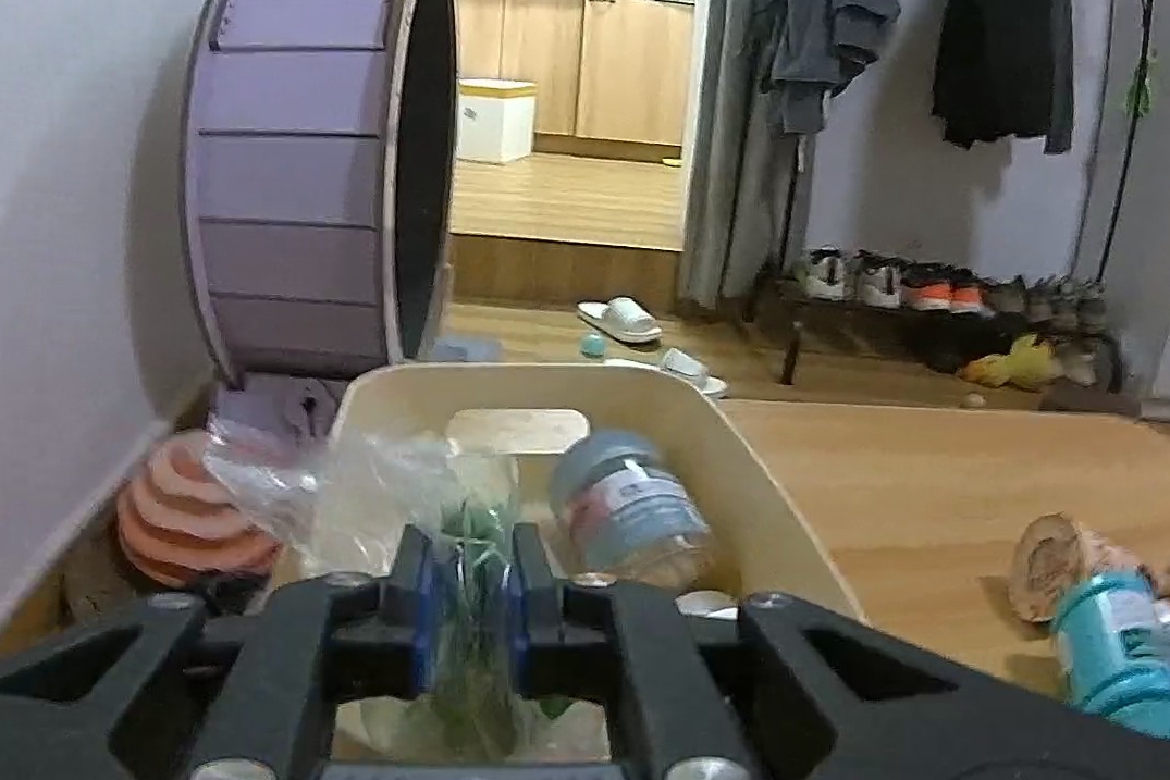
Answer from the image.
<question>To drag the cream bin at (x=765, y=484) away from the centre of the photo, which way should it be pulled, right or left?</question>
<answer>right</answer>
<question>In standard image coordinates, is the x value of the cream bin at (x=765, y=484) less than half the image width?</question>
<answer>no</answer>
